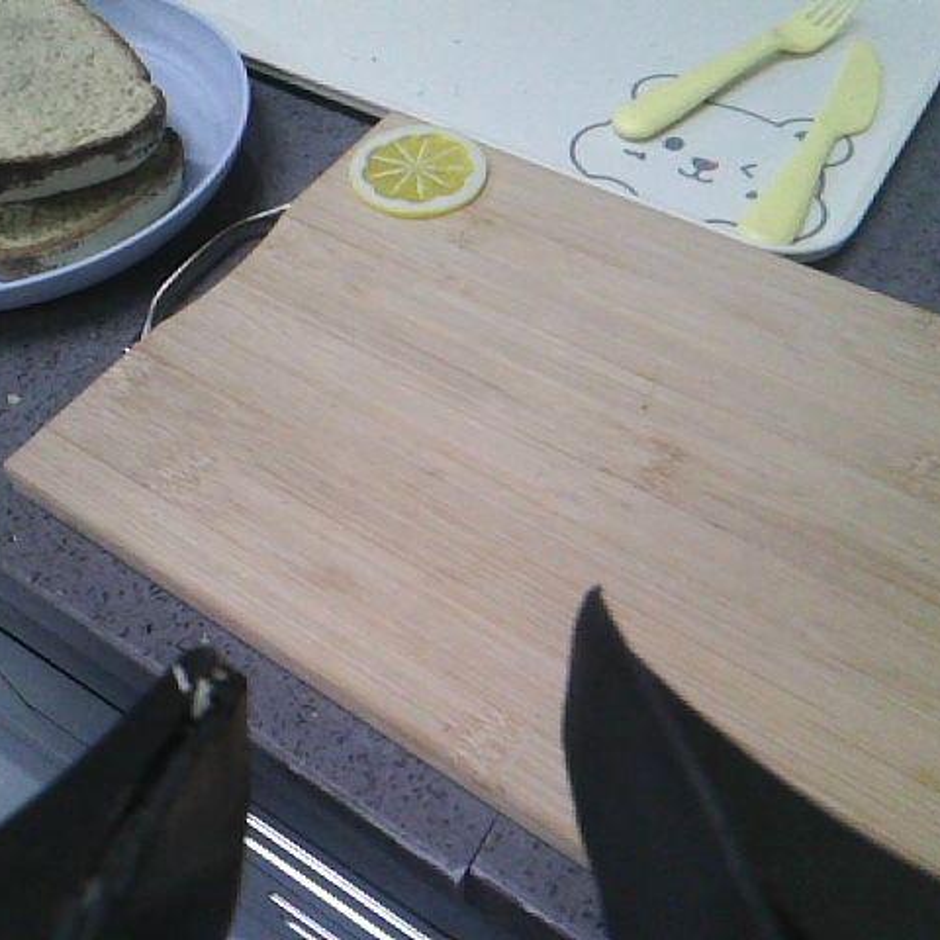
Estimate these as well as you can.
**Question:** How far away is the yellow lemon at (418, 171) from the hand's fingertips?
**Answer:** 32.9 cm

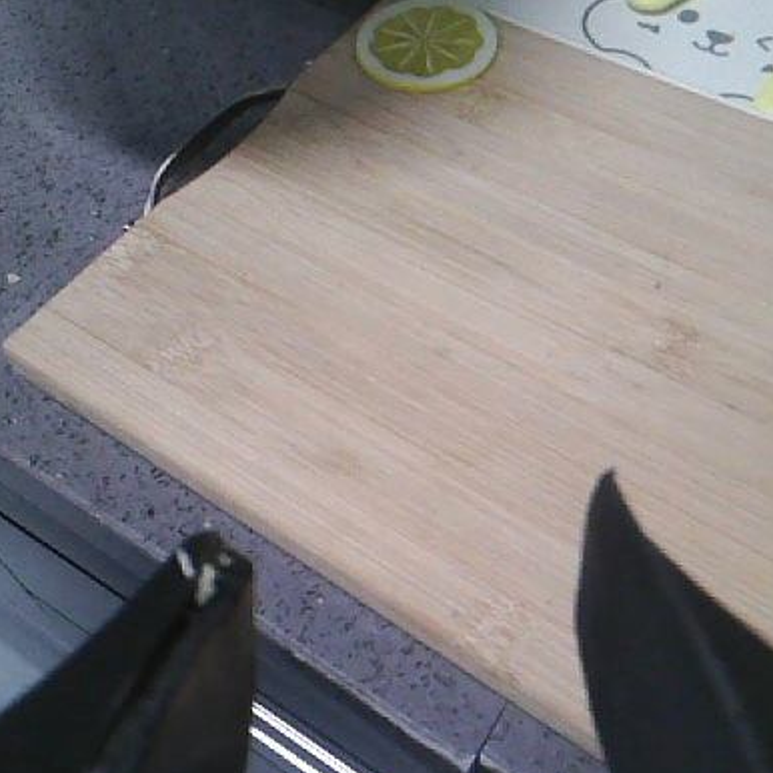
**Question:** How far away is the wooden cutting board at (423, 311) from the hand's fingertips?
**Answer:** 21.9 cm

